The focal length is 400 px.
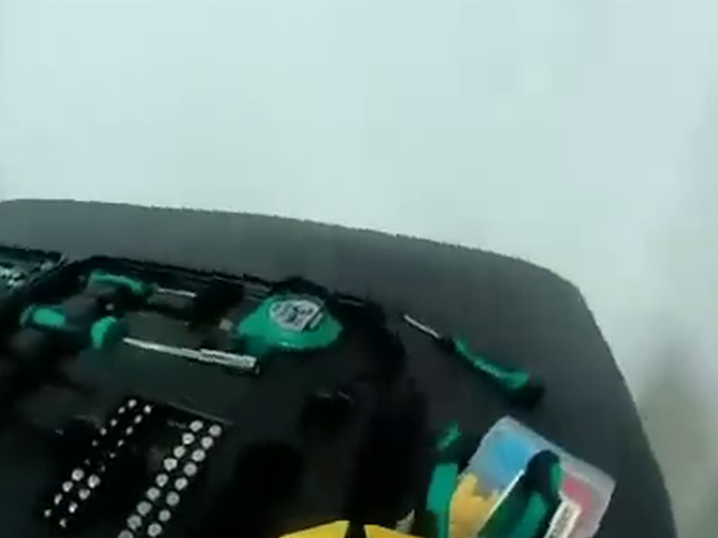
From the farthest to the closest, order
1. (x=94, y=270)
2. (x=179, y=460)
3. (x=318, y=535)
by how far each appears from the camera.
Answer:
1. (x=94, y=270)
2. (x=179, y=460)
3. (x=318, y=535)

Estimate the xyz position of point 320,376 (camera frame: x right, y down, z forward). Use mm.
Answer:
(-20, 54, 199)

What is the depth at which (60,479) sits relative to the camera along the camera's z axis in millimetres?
117

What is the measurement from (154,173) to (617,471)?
0.664 meters

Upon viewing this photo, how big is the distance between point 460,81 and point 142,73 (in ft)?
1.474

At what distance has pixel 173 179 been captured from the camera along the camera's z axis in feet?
1.841

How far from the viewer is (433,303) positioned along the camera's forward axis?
34.4cm

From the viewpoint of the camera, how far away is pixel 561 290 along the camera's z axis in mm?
418

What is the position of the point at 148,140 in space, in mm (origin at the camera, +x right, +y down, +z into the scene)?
(-318, -210, 545)

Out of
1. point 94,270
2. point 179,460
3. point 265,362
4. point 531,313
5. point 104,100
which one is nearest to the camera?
point 179,460

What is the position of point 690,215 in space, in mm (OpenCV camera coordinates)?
(418, -92, 389)

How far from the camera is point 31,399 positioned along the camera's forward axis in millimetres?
153

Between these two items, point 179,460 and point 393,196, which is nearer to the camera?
point 179,460

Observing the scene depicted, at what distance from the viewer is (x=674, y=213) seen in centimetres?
39.7

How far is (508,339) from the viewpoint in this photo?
30.4 centimetres

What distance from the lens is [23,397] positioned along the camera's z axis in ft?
0.502

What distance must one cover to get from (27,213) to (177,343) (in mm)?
610

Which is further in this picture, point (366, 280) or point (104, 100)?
point (104, 100)

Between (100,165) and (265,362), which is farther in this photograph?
(100,165)

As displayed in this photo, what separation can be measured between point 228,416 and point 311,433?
3.9 centimetres

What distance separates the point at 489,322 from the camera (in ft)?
1.065

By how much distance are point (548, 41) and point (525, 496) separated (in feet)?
1.485

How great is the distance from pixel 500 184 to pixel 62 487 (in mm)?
484
